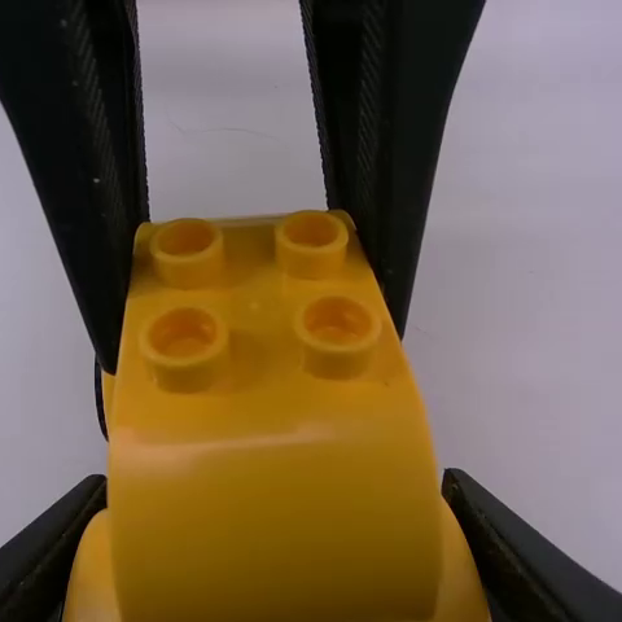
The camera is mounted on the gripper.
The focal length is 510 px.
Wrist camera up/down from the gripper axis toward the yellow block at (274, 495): up
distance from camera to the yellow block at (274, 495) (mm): 58
